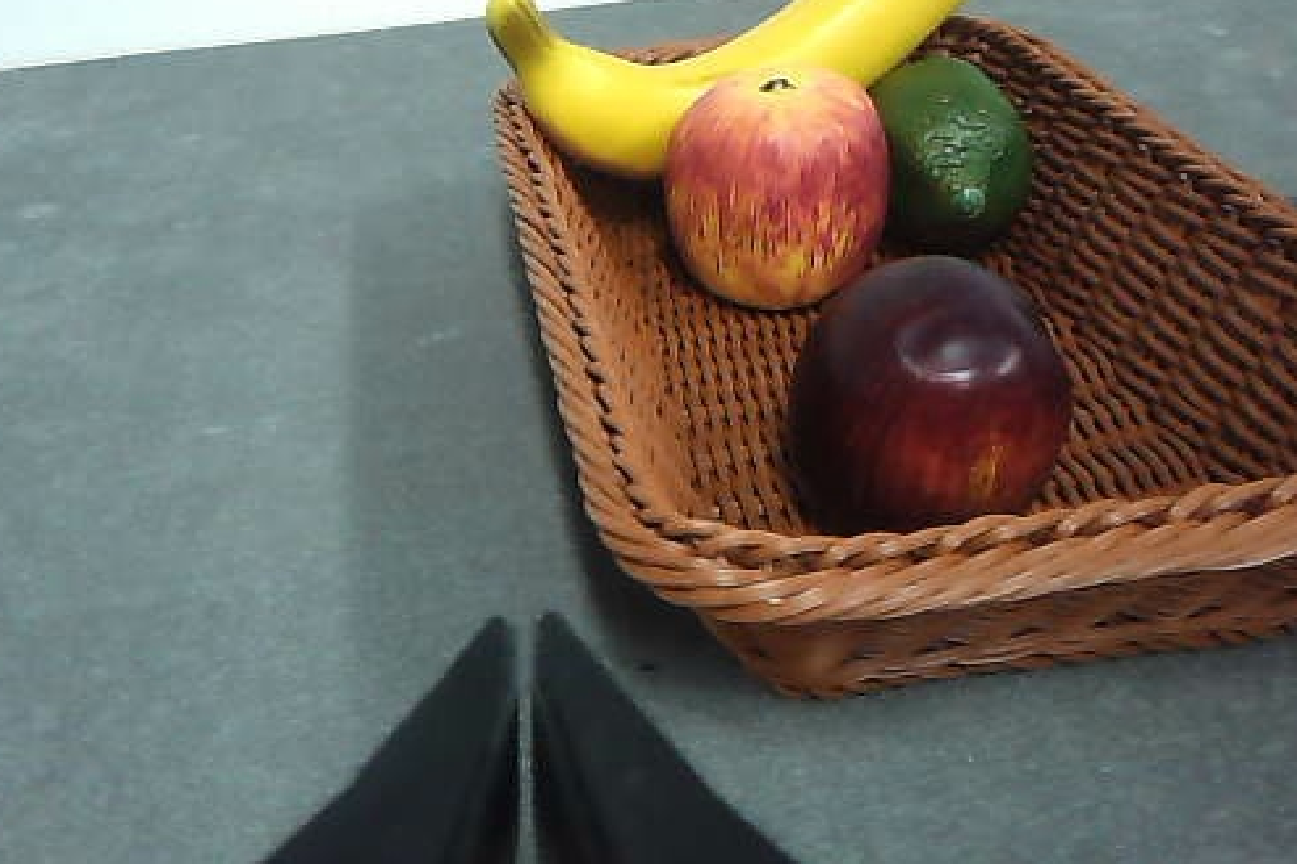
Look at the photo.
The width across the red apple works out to 0.066m.
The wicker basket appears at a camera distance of 0.209m.
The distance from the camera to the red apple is 0.344m.
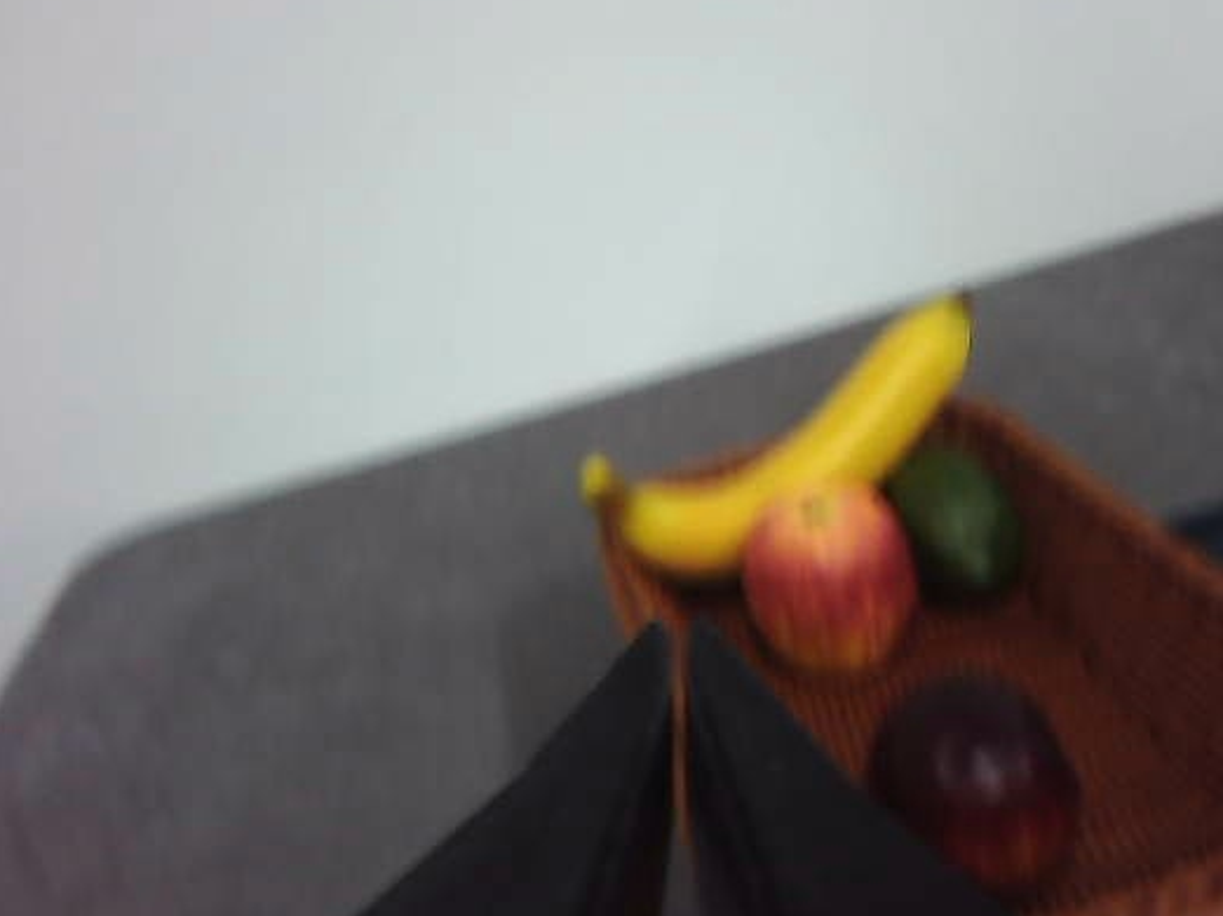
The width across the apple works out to 0.066m.
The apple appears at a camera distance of 0.390m.
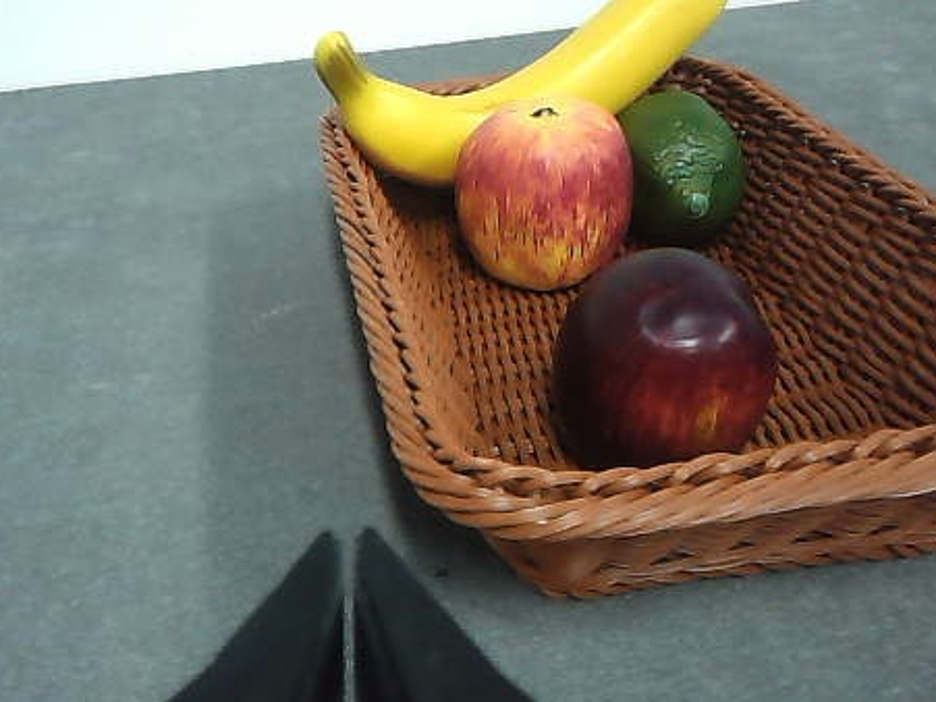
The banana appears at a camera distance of 0.406m.
